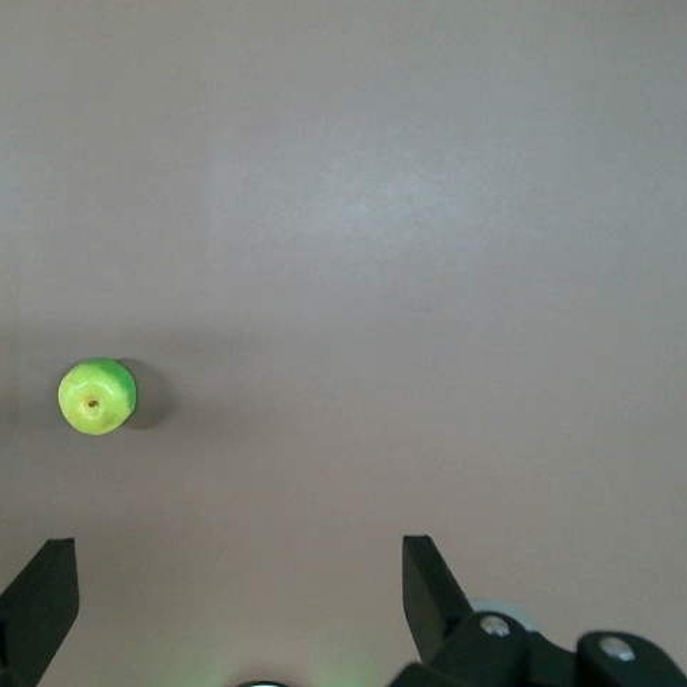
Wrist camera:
Operator: Looking down the gripper's axis, how far ahead of the tips is the apple at (x=96, y=394)? Use a full sentence.
Robot: Along where the gripper points, the separation between its tips and the apple at (x=96, y=394) is 41.2 centimeters.
Operator: By how much, and which way, is the apple at (x=96, y=394) off to the side of the gripper? Use a full sentence.
Robot: The lateral shift required before the jaws line up with the apple at (x=96, y=394) is 17.3 centimeters left.
